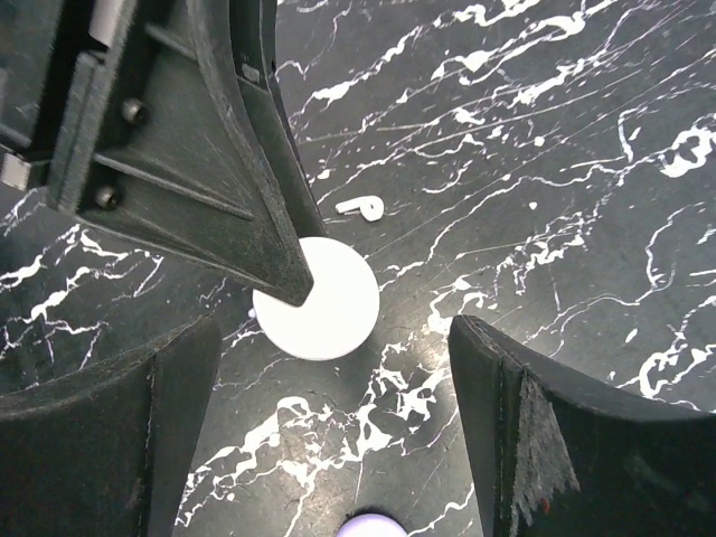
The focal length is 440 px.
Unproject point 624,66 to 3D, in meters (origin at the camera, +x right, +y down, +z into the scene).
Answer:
(0.193, -0.150, 0.316)

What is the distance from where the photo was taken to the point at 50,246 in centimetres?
33.0

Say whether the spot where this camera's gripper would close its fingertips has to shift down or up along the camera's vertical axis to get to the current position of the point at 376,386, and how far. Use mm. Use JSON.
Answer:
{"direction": "down", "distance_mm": 56}

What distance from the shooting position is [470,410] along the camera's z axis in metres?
0.124

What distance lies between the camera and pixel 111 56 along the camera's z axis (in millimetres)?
114

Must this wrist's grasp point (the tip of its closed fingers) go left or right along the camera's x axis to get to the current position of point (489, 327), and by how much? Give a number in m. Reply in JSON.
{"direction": "right", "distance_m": 0.045}

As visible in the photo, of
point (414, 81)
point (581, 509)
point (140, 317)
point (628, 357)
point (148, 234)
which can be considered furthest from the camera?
point (414, 81)

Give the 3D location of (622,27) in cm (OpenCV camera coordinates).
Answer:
(19.6, -18.2, 32.3)

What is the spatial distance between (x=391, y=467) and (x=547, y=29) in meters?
0.332

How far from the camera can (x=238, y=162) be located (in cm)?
13.8

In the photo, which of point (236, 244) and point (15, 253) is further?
point (15, 253)

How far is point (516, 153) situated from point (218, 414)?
269mm

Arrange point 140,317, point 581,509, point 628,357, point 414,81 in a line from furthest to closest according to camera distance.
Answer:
point 414,81 > point 140,317 > point 628,357 > point 581,509

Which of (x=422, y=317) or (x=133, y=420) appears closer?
(x=133, y=420)

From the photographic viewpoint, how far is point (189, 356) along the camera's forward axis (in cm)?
11.8

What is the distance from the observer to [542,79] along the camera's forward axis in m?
0.320

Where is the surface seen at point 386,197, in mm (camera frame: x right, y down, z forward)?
(20, -53, 310)

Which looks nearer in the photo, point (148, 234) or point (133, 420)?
point (133, 420)

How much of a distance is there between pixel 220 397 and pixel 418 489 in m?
0.138

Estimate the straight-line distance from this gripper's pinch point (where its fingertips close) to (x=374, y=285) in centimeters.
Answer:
2.7

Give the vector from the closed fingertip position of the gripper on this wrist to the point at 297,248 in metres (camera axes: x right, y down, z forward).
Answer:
(-0.013, -0.025, 0.002)

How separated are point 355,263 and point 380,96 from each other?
0.211m

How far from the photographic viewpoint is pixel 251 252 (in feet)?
0.494

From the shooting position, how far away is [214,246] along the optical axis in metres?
0.150

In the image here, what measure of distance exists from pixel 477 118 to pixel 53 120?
10.59 inches

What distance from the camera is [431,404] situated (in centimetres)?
27.5
